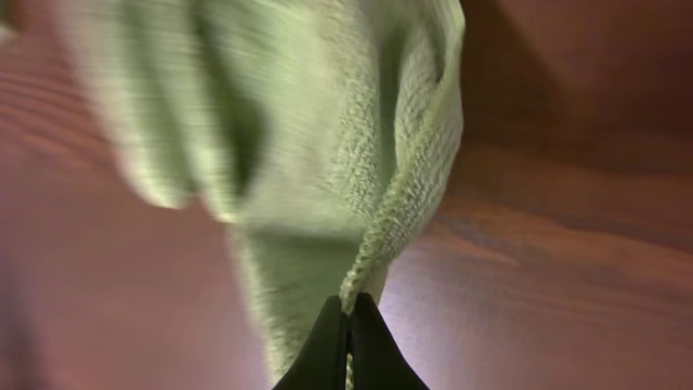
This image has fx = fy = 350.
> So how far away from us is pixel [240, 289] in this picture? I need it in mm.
roughly 223mm
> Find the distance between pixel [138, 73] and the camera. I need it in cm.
roughly 24.0cm
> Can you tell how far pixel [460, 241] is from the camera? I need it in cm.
roughly 17.0cm
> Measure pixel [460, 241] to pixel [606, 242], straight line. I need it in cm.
roughly 5.9cm
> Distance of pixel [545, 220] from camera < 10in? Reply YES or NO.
YES
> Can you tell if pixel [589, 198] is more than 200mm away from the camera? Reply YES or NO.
NO
